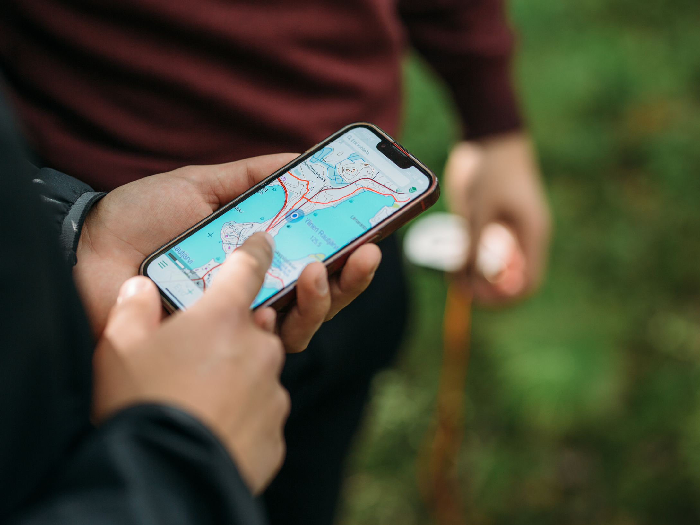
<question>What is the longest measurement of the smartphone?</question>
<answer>5.9 inches</answer>
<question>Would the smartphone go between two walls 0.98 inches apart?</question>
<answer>no</answer>
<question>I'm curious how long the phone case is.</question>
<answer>6.3 inches</answer>
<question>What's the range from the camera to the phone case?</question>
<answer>14.4 inches</answer>
